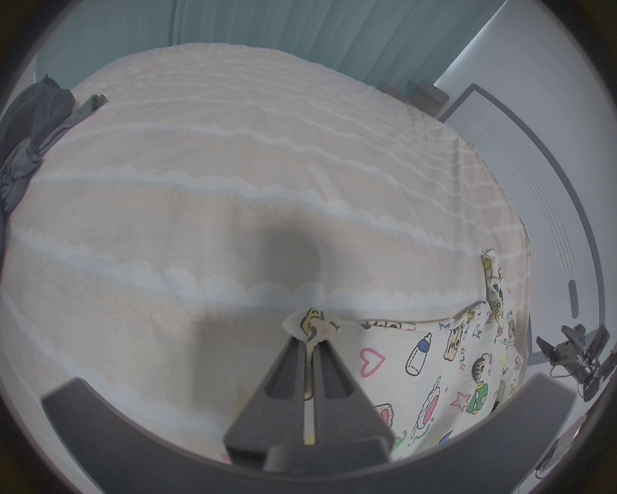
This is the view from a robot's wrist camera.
Can you tell how far point <283, 170> is from the camera? A rough figure will do.
~6in
Which is more close to camera, point <322, 146> or point <216, 235>?
Point <216, 235>
I want to know how far point <216, 180> is from the camera. A rough figure will do.
~5in
closer to camera: point <309, 272> or point <298, 165>?
Point <309, 272>
At what distance from the camera does point <200, 205> appear? A rough figure will do.
~4in
